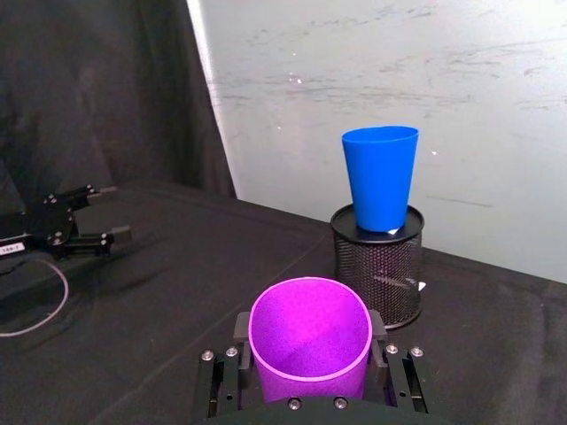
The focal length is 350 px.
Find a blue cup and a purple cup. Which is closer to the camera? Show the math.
Blue cup: pixel (378, 152), depth ≈ 26.8 cm
Purple cup: pixel (310, 327), depth ≈ 17.1 cm
Comparison: 17.1 < 26.8
Answer: purple cup
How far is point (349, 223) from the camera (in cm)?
33.0
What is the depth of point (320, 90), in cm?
78.5
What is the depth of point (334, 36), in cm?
70.8
